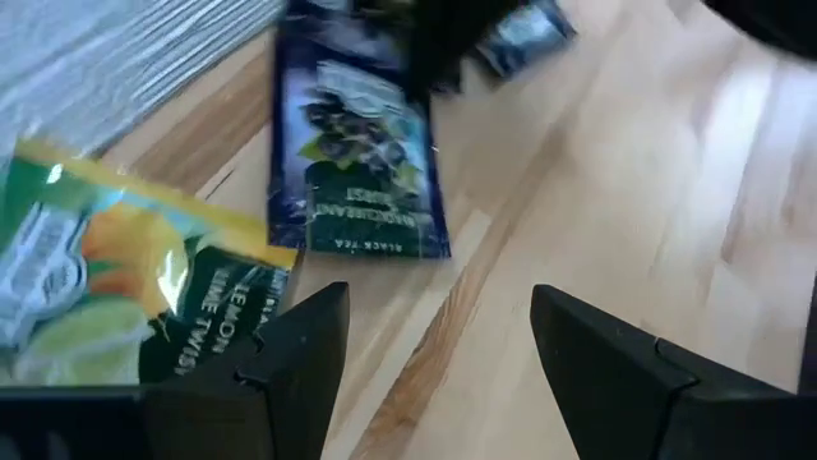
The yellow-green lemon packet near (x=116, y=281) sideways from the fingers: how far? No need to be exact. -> 9cm left
